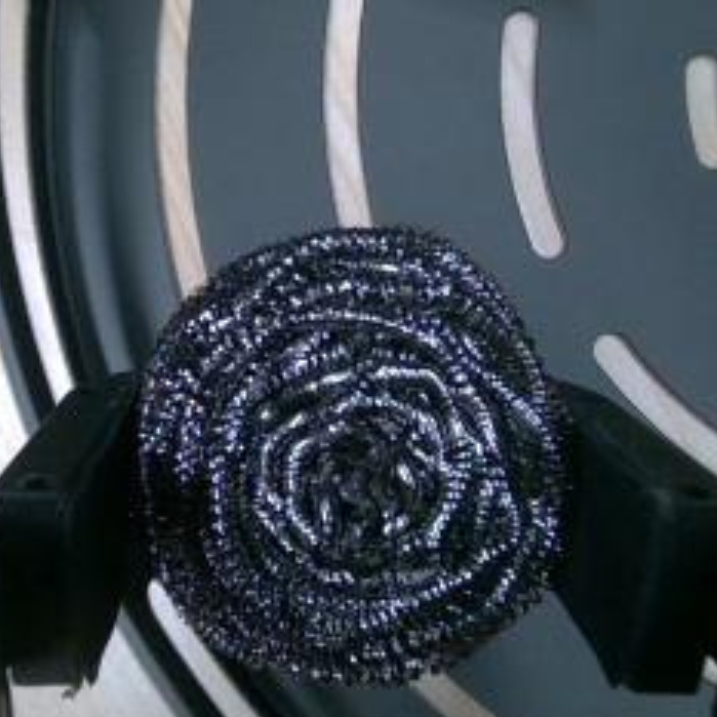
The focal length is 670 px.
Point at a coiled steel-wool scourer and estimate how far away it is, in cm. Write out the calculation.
Position in the image: (352, 426)
Endpoints: (353, 232), (353, 681)
Apparent size = 681 - 232 = 449 px
True size: about 4.8 cm
Distance from the camera = focal length * true size / apparent size = 670 * 4.8 / 449 = 7.2 cm
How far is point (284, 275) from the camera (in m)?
0.073
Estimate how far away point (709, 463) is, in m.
0.148
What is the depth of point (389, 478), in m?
0.067
